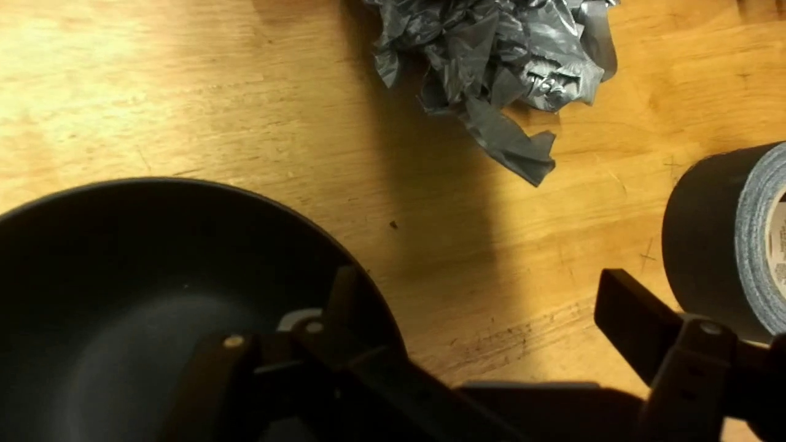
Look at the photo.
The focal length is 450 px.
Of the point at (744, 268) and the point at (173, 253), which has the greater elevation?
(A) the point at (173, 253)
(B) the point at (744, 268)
(B) the point at (744, 268)
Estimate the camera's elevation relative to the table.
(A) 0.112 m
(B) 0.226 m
(B) 0.226 m
